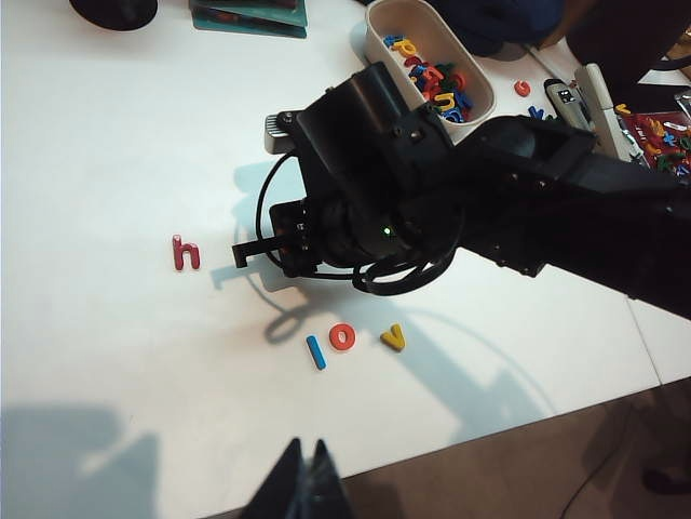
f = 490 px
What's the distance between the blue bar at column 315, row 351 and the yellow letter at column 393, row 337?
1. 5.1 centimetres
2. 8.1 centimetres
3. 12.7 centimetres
2
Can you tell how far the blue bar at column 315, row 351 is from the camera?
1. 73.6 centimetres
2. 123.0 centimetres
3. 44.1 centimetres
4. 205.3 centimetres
3
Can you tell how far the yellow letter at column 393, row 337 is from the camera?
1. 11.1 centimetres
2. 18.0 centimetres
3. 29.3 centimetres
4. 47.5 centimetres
4
